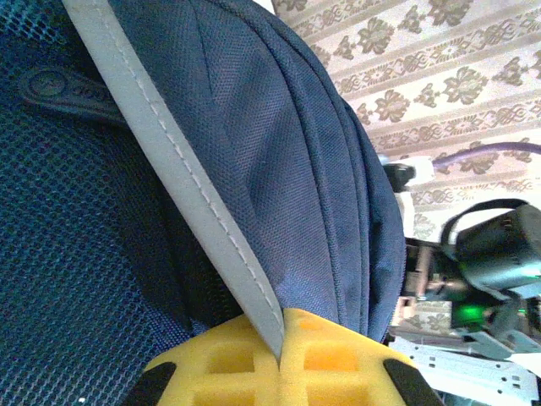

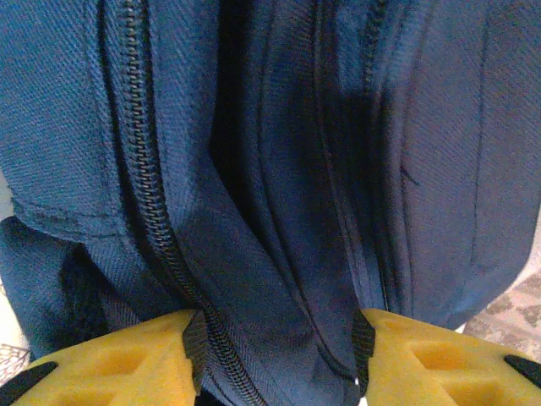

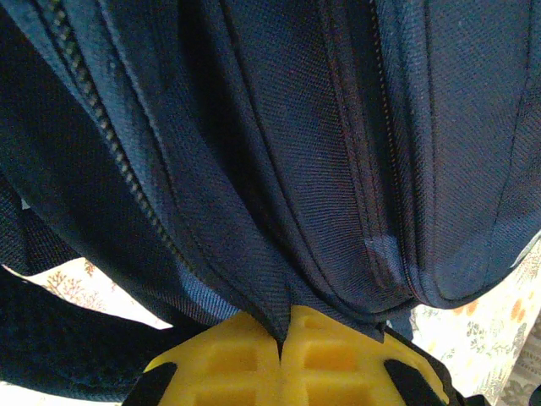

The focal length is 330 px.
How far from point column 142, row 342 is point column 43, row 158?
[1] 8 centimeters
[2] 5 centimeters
2

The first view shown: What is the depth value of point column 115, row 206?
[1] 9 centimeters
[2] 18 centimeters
1

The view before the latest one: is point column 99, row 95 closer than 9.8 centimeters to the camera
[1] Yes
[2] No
1

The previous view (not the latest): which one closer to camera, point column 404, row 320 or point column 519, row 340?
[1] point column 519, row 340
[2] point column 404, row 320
2

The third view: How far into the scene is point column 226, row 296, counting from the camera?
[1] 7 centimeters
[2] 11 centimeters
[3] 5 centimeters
1

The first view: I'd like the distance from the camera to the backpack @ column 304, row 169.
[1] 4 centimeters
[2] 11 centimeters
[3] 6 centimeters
2

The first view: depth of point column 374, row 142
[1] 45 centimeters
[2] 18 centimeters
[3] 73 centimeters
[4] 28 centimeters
3

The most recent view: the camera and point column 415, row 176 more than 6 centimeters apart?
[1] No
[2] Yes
2

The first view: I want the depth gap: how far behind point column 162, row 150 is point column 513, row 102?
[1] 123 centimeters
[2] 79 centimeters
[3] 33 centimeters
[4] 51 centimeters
4

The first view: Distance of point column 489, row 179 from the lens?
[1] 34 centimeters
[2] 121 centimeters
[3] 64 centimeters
3

